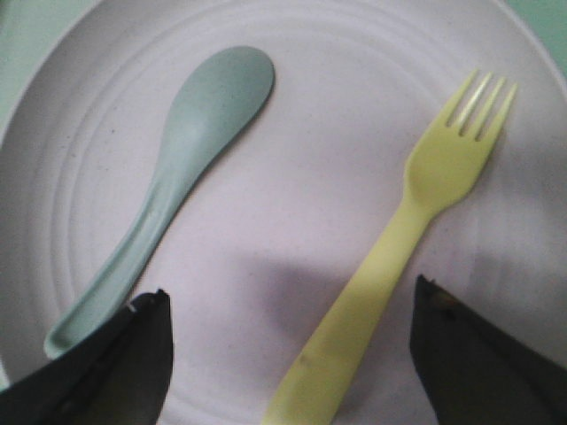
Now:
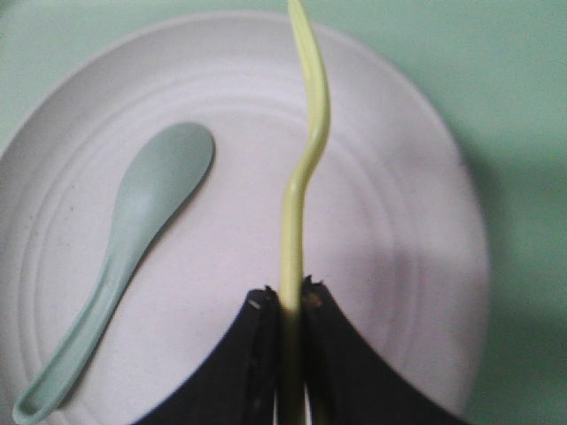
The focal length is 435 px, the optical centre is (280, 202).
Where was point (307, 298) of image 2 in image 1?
on the gripper
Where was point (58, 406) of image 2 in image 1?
hidden
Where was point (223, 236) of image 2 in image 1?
[280, 172]
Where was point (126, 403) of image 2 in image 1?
hidden
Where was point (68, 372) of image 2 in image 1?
[105, 305]
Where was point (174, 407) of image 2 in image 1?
on the gripper
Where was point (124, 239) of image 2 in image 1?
[173, 167]
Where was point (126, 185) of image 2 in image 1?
[177, 108]
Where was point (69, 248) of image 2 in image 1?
[108, 175]
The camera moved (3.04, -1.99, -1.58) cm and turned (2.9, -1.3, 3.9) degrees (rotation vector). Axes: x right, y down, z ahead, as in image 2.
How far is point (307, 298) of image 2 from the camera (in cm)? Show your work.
Match in image 1: it moves with the camera, so can't triangulate
Depth by eye: about 10.4 cm
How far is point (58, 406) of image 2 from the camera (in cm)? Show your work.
Match in image 1: hidden, so can't triangulate
Depth by eye: about 20.0 cm
